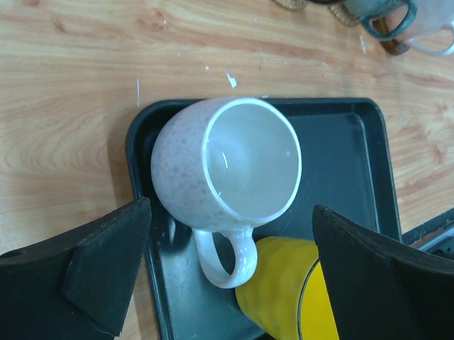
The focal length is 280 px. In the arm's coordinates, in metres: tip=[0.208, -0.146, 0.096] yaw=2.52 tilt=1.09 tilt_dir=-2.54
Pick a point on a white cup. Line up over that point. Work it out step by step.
White cup: pixel (225, 157)
Spot straight below the gripper: (224, 206)
Error right in the picture ≈ 0.051 m
Error up in the picture ≈ 0.044 m
Picture right, in the arm's axes = (cos(yaw), sin(yaw)) = (cos(2.52), sin(2.52)) = (-0.813, 0.582)
Picture up, in the arm's axes = (-sin(yaw), cos(yaw)) = (-0.582, -0.813)
Move = error right * picture right + error up * picture up = 0.051 * (-0.813, 0.582) + 0.044 * (-0.582, -0.813) = (-0.067, -0.006) m
Target = tip + move = (0.208, -0.146) + (-0.067, -0.006) = (0.141, -0.152) m
Distance to move = sqrt((-0.067)^2 + (-0.006)^2) = 0.067 m
Lined up already (within 0.02 m)? 0.067 >= 0.02, so no
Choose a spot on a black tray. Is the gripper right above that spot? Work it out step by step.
Black tray: pixel (347, 173)
Spot straight below the gripper: (224, 206)
Error right in the picture ≈ 0.242 m
Error up in the picture ≈ 0.044 m
Picture right, in the arm's axes = (cos(yaw), sin(yaw)) = (cos(2.52), sin(2.52)) = (-0.813, 0.582)
Picture up, in the arm's axes = (-sin(yaw), cos(yaw)) = (-0.582, -0.813)
Move = error right * picture right + error up * picture up = 0.242 * (-0.813, 0.582) + 0.044 * (-0.582, -0.813) = (-0.222, 0.105) m
Target = tip + move = (0.208, -0.146) + (-0.222, 0.105) = (-0.014, -0.041) m
Distance to move = sqrt((-0.222)^2 + 0.105^2) = 0.246 m
Lined up (within 0.02 m)? 0.246 >= 0.02, so no
